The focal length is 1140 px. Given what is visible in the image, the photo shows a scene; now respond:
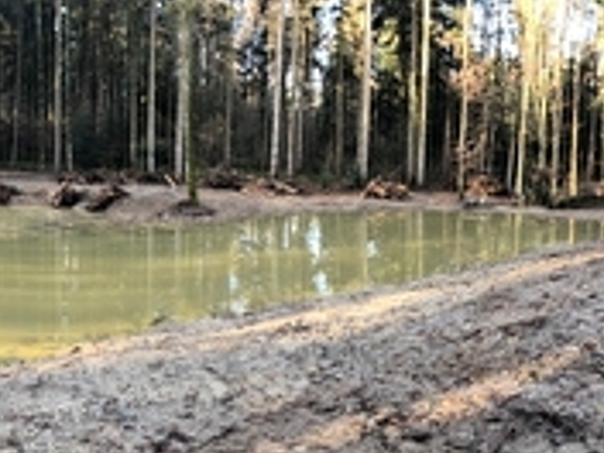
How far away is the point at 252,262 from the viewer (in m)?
20.7

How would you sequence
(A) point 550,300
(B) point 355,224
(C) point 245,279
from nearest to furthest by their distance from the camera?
(A) point 550,300 < (C) point 245,279 < (B) point 355,224

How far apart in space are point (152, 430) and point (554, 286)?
5.15m

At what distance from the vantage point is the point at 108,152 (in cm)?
4505

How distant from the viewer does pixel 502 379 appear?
7887 mm

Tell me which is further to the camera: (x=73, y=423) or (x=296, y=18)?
(x=296, y=18)

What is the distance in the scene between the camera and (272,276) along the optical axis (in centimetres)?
1870

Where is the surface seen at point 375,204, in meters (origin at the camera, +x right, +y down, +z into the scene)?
(2.03, -0.64, 34.79)

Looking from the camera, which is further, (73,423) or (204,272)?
(204,272)

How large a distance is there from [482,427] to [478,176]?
109ft

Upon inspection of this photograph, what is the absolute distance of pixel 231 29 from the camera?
151ft

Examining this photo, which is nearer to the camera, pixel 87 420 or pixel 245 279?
pixel 87 420

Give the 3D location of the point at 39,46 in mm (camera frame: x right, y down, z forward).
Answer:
(-10359, -7253, 44905)

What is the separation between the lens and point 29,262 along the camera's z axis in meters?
20.8

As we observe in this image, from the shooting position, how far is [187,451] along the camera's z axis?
769 cm

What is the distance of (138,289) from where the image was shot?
17.4m

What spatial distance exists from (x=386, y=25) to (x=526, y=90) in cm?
1110

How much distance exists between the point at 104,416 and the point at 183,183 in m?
29.5

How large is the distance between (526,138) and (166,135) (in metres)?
14.1

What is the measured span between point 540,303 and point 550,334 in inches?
69.4

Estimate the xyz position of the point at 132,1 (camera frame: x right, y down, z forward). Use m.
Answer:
(-6.26, -8.39, 42.52)

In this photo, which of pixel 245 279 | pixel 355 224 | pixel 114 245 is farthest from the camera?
pixel 355 224

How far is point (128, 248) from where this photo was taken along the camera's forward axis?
917 inches
